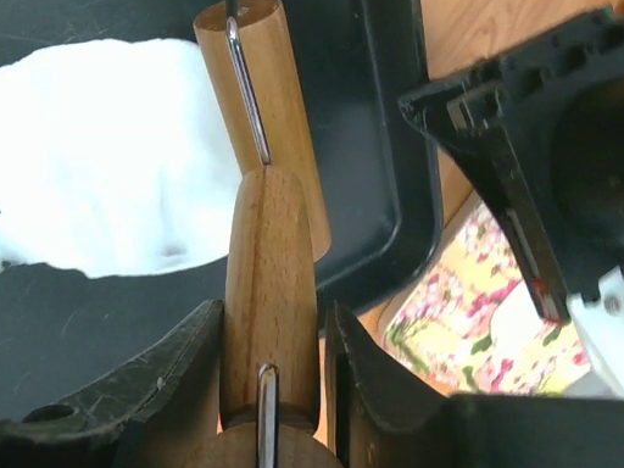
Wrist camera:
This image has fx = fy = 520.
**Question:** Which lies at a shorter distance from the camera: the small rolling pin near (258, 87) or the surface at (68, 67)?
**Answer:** the small rolling pin near (258, 87)

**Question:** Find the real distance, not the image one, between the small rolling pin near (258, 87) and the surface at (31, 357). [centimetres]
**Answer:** 18.0 centimetres

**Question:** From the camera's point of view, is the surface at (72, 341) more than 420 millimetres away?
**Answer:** no

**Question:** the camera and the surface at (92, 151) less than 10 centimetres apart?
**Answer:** no

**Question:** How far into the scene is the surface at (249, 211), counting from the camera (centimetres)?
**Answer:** 15.6 centimetres

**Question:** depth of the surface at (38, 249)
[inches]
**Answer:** 8.9 inches

